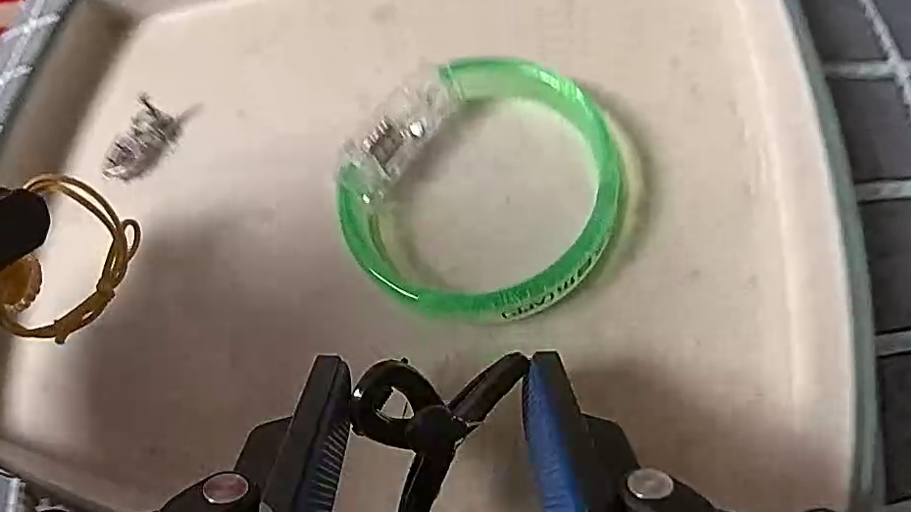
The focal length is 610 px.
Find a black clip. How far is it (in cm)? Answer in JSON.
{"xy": [435, 427], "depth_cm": 11.2}
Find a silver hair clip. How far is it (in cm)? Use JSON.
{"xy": [152, 134], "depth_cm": 21.2}
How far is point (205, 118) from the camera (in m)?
0.214
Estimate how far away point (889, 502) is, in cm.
10.2
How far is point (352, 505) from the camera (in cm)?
14.0
